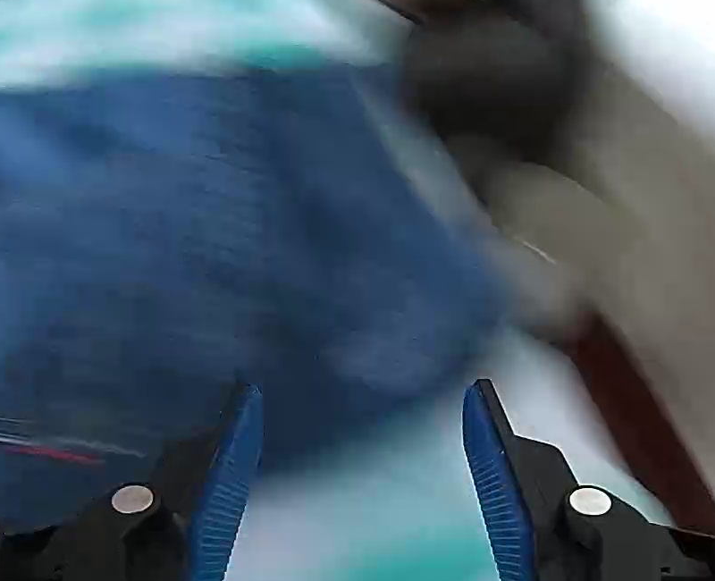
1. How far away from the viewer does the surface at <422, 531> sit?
17 cm
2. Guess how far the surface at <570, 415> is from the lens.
20 cm
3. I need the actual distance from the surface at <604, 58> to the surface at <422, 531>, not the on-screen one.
96 cm
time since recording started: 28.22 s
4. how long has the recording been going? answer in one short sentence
the recording has been going for 28.22 s.
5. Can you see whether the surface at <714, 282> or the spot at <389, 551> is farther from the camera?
The surface at <714, 282>
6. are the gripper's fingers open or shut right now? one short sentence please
the gripper's fingers are open.
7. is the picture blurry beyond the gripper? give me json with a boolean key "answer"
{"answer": true}
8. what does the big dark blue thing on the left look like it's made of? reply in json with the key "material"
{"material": "fabric"}
